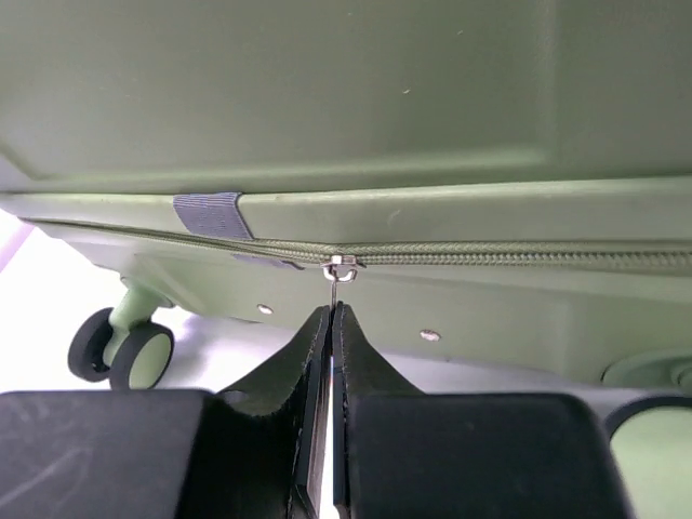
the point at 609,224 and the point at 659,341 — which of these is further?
the point at 659,341

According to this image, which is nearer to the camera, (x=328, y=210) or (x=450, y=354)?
(x=328, y=210)

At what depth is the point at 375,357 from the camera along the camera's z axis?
9.8cm

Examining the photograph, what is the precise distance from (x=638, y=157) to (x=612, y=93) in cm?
1.6

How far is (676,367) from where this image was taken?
0.492 ft

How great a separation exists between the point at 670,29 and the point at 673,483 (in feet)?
0.56

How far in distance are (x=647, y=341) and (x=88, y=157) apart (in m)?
0.21

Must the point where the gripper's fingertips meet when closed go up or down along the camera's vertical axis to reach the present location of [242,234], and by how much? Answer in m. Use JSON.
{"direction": "up", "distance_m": 0.030}

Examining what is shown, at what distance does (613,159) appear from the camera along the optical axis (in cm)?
9.1

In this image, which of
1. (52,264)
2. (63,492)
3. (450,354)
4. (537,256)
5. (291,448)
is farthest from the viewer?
(52,264)

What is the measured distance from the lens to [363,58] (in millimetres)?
92

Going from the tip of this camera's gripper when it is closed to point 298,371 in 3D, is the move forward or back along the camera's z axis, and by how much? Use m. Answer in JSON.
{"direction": "back", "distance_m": 0.059}

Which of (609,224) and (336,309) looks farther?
(336,309)

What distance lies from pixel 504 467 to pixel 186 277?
9.17 inches

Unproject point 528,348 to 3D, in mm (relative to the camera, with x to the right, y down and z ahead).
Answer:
(73, 35, 173)

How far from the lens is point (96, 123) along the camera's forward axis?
5.58 inches

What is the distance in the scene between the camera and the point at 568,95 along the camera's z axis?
3.29 inches

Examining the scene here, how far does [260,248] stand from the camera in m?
0.16

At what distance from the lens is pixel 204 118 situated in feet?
0.40

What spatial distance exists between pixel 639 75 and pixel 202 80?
0.10 m

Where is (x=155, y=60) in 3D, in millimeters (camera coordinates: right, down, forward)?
(-51, -54, 112)

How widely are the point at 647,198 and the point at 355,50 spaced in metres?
0.07

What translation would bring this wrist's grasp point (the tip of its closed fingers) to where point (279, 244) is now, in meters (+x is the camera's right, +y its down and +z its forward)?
(-0.020, -0.026, 0.008)

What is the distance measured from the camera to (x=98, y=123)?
0.14 meters

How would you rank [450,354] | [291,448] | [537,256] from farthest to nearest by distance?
1. [450,354]
2. [537,256]
3. [291,448]

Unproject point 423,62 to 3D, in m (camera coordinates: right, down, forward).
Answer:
(0.016, -0.042, 0.088)

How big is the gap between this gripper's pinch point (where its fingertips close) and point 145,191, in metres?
0.09
